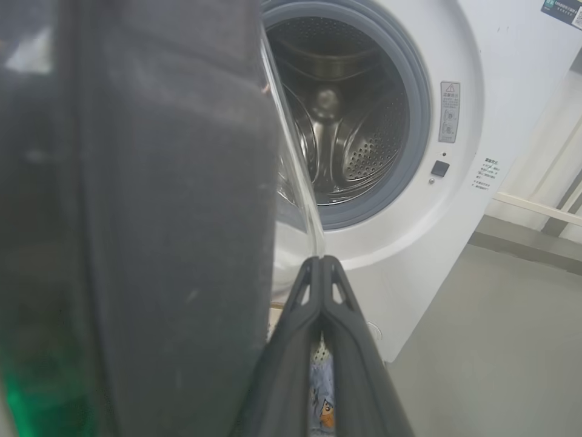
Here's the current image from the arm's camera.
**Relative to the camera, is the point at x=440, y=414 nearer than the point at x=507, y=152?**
no

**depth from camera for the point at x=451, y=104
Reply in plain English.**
Around 38cm.

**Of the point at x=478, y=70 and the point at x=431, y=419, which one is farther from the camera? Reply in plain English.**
the point at x=431, y=419

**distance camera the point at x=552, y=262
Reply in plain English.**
120cm.

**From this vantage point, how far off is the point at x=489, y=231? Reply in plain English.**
Close to 124cm.

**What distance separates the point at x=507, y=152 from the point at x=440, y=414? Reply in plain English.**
approx 53cm

